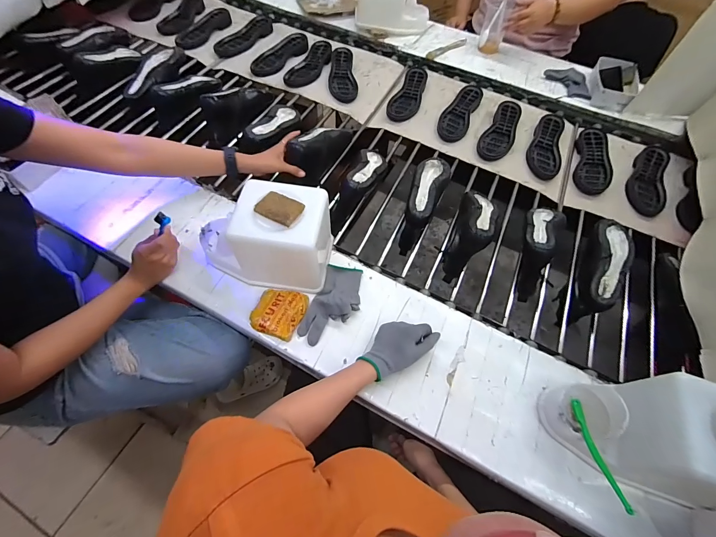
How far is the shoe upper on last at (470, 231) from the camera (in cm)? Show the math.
Opposite edges: (479, 193), (449, 283)
Actual span across the line of sight ≈ 20.9 cm
Apparent span = √((479 − 449)² + (283 − 193)²) = 95 px
Focal length ≈ 320 px
Depth = focal length × actual span ÷ apparent span = 320 × 20.9 ÷ 95 = 70.4 cm
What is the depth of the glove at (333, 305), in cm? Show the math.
Opposite edges: (352, 268), (313, 346)
Actual span across the line of sight ≈ 16.5 cm
Apparent span = √((352 − 313)² + (346 − 268)²) = 87 px
Depth = focal length × actual span ÷ apparent span = 320 × 16.5 ÷ 87 = 60.7 cm
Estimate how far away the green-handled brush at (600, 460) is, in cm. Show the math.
Opposite edges: (571, 398), (628, 514)
Actual span across the line of sight ≈ 18.4 cm
Apparent span = √((628 − 571)² + (514 − 398)²) = 129 px
Depth = focal length × actual span ÷ apparent span = 320 × 18.4 ÷ 129 = 45.6 cm
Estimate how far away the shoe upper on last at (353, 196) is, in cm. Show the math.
Opposite edges: (380, 153), (332, 232)
Actual span across the line of sight ≈ 22.2 cm
Apparent span = √((380 − 332)² + (232 − 153)²) = 92 px
Depth = focal length × actual span ÷ apparent span = 320 × 22.2 ÷ 92 = 77.2 cm
